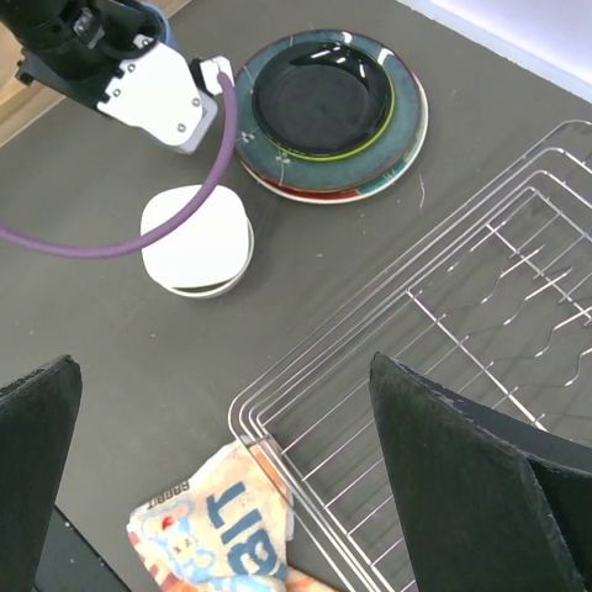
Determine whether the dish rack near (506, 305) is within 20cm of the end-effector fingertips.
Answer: No
